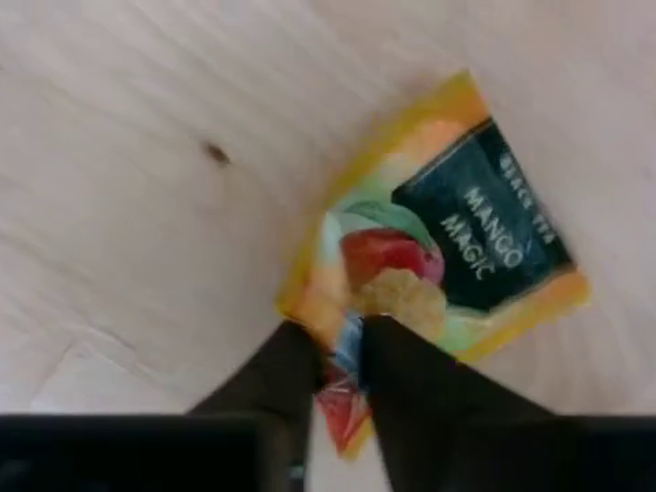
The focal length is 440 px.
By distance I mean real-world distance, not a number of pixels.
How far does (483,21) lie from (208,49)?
0.184 ft

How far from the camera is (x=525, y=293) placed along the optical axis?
10.7 centimetres

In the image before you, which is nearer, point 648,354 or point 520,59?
point 520,59

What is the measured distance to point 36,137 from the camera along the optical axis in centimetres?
9.1

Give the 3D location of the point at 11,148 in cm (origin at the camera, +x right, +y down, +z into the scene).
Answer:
(-6.9, -2.1, 9.2)

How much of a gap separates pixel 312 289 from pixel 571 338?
7.1 cm

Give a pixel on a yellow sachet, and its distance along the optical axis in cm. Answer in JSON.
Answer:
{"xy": [436, 267], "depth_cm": 10.3}

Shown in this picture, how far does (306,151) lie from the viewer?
0.10m

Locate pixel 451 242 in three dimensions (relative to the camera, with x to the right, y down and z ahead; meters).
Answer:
(0.028, -0.001, 0.102)

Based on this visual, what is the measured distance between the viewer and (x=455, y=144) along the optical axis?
0.10 meters

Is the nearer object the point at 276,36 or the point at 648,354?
the point at 276,36

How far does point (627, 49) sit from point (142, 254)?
11.4 centimetres

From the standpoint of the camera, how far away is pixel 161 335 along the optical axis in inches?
4.32

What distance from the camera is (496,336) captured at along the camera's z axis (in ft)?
0.36

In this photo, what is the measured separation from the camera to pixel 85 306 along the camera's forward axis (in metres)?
0.11

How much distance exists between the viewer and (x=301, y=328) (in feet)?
0.30

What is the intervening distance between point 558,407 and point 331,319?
0.253ft

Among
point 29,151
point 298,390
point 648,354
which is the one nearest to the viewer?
point 298,390
